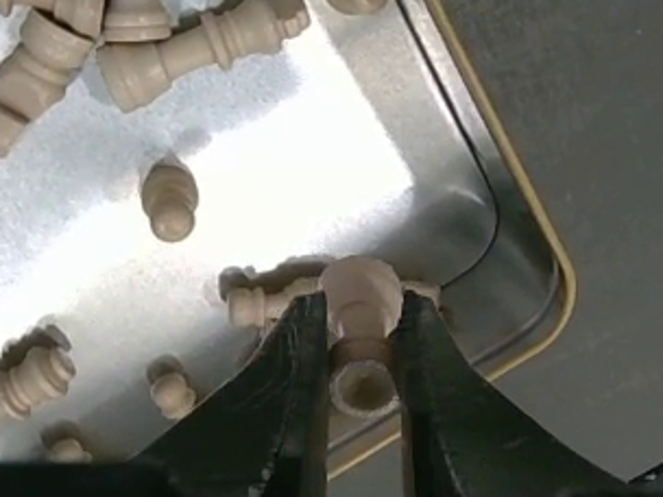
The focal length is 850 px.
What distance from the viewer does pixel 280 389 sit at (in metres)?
0.100

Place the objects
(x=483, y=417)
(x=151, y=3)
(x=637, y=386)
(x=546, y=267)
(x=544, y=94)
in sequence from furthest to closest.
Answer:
(x=637, y=386)
(x=544, y=94)
(x=546, y=267)
(x=151, y=3)
(x=483, y=417)

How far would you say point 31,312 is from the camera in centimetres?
25.0

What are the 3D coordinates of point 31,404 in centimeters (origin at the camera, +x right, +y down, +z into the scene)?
(-8.4, 4.3, 24.3)

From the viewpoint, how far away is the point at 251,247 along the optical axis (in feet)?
0.844

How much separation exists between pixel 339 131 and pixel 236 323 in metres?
0.064

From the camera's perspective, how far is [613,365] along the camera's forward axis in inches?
12.24

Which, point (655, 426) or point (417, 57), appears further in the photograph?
point (655, 426)

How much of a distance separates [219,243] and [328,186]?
3.6cm

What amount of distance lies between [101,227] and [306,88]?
0.231 feet

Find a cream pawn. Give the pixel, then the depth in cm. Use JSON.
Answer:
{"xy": [356, 286], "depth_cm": 15.9}

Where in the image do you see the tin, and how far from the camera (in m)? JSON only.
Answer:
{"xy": [526, 253], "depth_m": 0.251}

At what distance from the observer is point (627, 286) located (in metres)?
0.299

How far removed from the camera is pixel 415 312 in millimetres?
132

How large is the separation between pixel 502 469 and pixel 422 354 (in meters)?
0.037

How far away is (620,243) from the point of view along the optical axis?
0.954 ft

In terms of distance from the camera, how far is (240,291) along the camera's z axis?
0.252 m

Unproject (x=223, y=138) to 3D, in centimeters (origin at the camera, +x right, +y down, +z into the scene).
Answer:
(-3.0, -3.1, 24.2)

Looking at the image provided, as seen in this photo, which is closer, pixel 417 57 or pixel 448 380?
pixel 448 380
